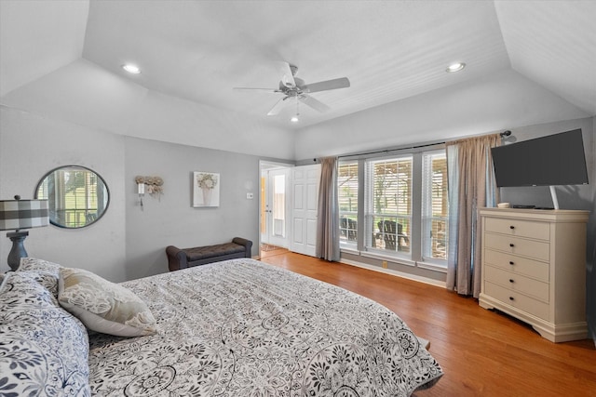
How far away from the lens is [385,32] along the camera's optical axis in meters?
2.26

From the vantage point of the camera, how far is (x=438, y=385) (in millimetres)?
1755

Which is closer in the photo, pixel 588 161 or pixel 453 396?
pixel 453 396

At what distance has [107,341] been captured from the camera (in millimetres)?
1170

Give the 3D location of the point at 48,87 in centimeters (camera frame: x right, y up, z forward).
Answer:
(-273, 121, 266)

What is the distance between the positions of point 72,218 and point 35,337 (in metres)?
3.10

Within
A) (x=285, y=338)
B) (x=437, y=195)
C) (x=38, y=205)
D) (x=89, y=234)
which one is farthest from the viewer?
(x=437, y=195)

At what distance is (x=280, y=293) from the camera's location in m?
1.73

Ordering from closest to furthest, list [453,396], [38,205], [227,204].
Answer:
[453,396] → [38,205] → [227,204]

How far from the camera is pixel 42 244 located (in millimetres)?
2877

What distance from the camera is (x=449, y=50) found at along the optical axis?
2.55 meters

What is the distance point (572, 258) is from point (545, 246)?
0.80 ft

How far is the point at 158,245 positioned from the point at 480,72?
5123mm

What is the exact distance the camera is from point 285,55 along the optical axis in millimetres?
2613

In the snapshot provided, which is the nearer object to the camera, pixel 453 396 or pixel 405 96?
pixel 453 396

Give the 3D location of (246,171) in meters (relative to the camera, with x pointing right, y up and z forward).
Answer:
(-1.05, 0.55, 4.93)

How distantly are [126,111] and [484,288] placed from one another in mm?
5153

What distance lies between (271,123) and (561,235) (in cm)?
450

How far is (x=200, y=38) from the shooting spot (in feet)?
7.61

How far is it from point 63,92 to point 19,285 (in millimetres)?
2786

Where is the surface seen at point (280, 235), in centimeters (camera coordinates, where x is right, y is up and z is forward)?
(-46, -100, 652)

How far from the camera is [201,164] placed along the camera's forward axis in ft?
14.2

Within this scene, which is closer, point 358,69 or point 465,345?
point 465,345
